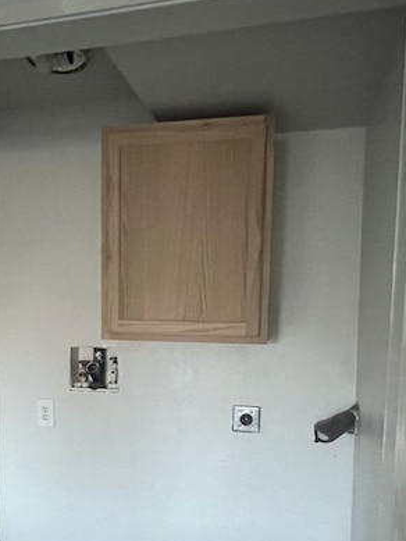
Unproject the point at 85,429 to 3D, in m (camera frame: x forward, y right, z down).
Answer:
(2.27, -0.57, 0.78)

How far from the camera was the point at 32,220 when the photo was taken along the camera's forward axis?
2.38 meters

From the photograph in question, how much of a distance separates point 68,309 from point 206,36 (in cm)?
129

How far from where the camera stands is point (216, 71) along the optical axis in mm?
1776

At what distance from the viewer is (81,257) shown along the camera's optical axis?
2.32 m

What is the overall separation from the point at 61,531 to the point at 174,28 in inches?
85.9

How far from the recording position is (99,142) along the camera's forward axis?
2.35 meters

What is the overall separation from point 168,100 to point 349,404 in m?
1.43

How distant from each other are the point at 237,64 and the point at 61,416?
1.65 metres

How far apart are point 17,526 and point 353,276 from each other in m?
2.03

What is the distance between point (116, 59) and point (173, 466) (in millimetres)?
1650

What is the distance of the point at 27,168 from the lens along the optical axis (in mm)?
2396

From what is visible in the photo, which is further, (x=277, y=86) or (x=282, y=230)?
(x=282, y=230)

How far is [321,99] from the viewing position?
1.95 metres

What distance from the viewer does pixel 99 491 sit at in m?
2.24

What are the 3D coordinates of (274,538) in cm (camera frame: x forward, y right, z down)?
(209, 33, 124)

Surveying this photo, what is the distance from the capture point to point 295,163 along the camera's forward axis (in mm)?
2227

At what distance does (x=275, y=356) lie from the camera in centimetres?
218

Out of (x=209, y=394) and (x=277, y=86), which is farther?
(x=209, y=394)

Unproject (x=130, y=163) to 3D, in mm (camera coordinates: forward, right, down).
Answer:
(1988, -286, -383)
